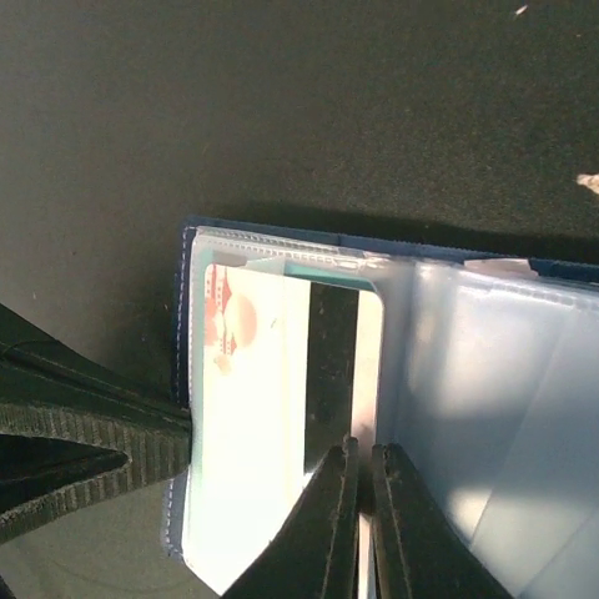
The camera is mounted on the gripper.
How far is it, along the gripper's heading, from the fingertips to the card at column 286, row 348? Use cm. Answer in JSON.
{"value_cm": 2.2}

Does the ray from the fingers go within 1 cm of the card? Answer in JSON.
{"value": false}

